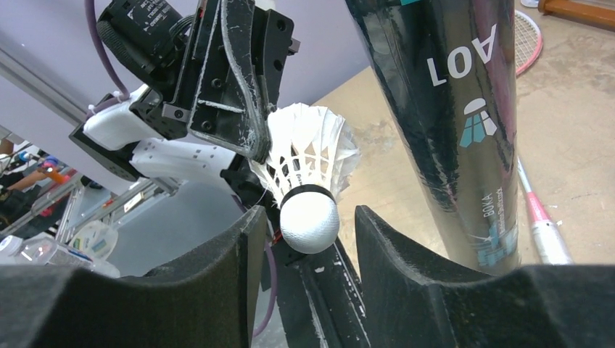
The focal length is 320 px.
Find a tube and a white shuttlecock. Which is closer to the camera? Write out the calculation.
Tube: pixel (441, 41), depth ≈ 12.3 cm
White shuttlecock: pixel (308, 167), depth ≈ 15.4 cm
Depths: 12.3 < 15.4
Closer to the camera: tube
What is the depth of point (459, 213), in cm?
22.5
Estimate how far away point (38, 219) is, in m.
1.229
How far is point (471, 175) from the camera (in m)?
0.187
